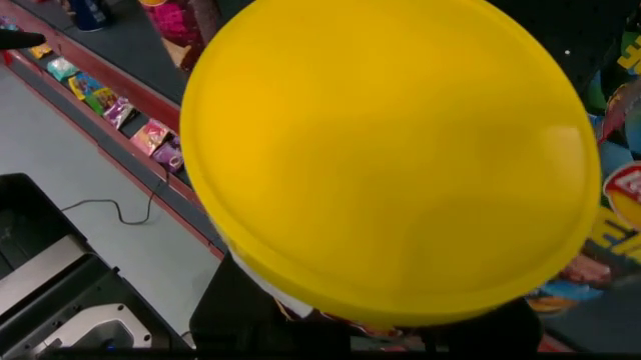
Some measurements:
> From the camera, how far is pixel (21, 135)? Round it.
About 68 inches.
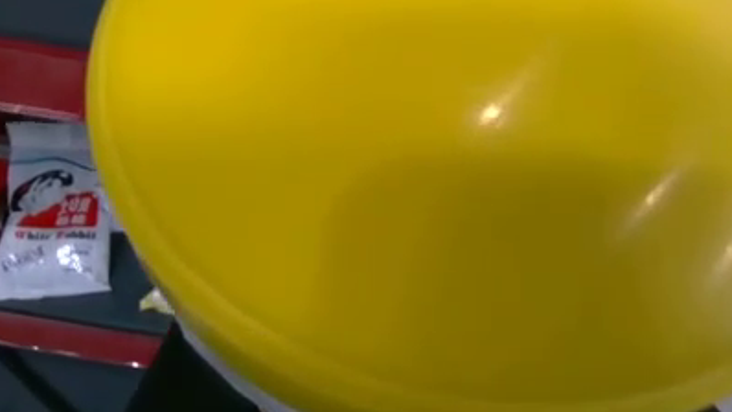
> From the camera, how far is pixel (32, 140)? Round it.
About 28 inches.
